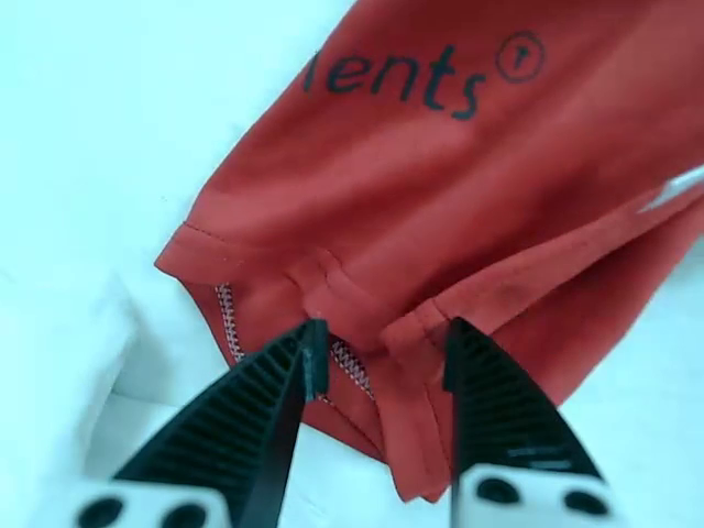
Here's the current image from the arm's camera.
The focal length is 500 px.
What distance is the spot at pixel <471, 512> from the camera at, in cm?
7.2 centimetres
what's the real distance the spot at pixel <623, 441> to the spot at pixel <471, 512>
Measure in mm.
121 millimetres
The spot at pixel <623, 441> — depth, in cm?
16.6 centimetres
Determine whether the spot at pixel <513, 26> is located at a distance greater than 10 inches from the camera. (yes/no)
No
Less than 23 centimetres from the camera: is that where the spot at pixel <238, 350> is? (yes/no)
Yes
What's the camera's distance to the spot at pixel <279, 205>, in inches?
6.0 inches
